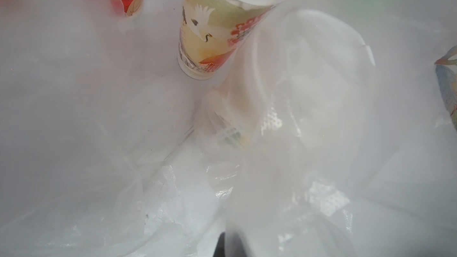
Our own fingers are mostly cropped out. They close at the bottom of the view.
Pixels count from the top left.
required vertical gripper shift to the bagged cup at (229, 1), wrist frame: Up by 0.09 metres.
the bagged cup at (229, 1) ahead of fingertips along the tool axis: 0.09 metres.
